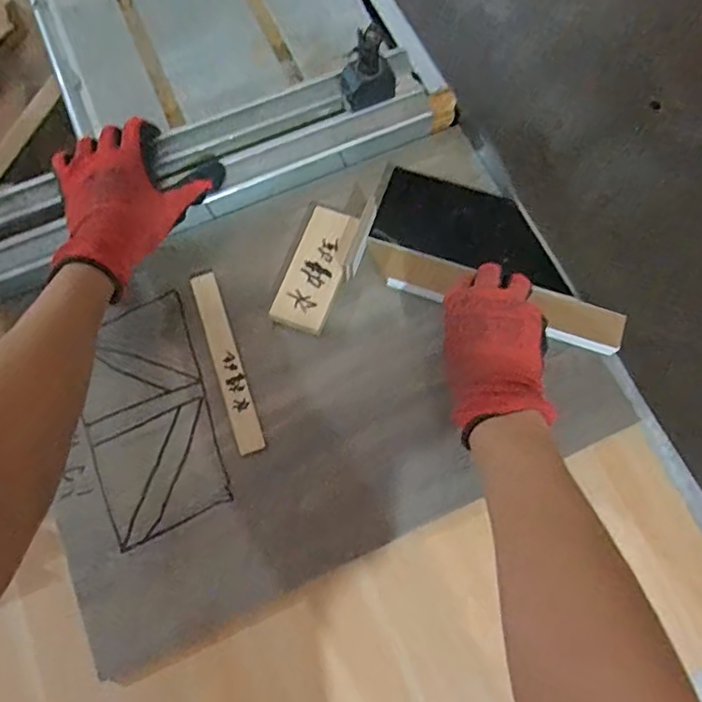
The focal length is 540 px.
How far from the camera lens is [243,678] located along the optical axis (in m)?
0.446

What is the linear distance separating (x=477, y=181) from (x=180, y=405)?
37.2 cm

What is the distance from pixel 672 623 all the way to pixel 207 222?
55.4 cm

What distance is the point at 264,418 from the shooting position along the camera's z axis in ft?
1.618

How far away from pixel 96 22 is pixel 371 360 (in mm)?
553

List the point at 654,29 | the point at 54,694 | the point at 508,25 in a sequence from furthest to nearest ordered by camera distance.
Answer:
1. the point at 508,25
2. the point at 654,29
3. the point at 54,694

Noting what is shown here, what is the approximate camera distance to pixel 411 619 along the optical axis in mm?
454

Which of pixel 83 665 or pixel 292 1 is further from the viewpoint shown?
pixel 292 1

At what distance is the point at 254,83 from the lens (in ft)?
2.159

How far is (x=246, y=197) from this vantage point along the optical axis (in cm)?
55.0

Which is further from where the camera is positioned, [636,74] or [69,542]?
[636,74]

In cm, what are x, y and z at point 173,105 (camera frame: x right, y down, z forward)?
(-21.1, -29.1, 64.8)

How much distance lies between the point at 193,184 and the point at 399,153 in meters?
0.212

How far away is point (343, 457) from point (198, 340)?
0.582ft

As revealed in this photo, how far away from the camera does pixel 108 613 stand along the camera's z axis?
1.481 ft

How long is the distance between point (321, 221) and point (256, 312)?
0.364ft

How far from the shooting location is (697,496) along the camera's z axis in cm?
49.4

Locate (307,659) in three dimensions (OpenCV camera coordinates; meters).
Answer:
(-0.036, 0.255, 0.451)

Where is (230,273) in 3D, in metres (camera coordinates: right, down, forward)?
(-0.119, -0.077, 0.539)

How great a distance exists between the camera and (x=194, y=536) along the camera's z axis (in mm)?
469

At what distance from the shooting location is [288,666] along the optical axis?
45.0 cm

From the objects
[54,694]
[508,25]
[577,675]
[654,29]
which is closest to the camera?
[577,675]

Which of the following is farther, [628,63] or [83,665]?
[628,63]
